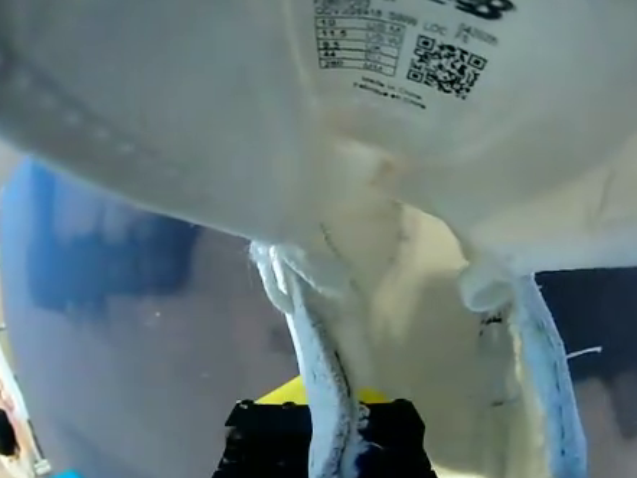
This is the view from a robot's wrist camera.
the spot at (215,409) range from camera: 18.4 cm
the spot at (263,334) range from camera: 17.3 cm
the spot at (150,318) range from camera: 20.7 cm
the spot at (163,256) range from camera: 20.3 cm
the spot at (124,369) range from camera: 22.2 cm
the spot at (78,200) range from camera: 25.8 cm
